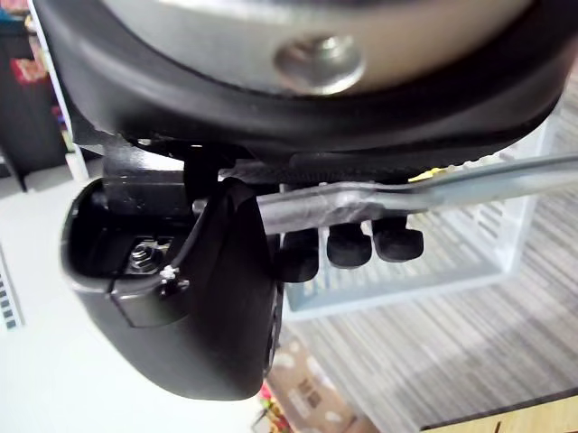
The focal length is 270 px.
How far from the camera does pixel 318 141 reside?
5.2 centimetres

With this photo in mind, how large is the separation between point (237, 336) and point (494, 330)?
934mm

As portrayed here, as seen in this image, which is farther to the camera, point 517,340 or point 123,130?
point 517,340

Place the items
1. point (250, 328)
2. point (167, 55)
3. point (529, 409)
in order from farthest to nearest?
point (529, 409)
point (250, 328)
point (167, 55)

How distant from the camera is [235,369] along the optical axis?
71 millimetres

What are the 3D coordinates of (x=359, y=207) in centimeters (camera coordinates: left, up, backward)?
(-2.5, 0.6, -10.4)

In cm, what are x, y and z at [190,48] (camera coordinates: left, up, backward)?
(1.6, 2.6, -4.1)

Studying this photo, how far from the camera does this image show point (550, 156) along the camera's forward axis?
128mm

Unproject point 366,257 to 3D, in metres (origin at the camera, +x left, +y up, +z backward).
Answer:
(-0.033, -0.016, -0.126)

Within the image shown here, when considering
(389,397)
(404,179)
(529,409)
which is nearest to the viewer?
(404,179)

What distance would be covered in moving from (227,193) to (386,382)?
3.984 ft

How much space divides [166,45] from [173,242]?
3.4 cm

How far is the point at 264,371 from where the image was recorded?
91 mm

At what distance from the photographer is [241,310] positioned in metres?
0.07

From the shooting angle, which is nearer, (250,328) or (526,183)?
(250,328)

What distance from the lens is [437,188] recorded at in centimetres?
11.2

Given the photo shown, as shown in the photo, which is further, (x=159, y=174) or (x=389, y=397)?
(x=389, y=397)

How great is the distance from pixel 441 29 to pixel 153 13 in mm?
42

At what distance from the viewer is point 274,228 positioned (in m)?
0.10

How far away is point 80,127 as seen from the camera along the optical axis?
0.192 ft

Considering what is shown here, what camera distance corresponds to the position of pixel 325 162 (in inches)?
2.53

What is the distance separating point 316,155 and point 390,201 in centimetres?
5.6

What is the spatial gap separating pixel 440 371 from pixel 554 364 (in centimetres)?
33.6
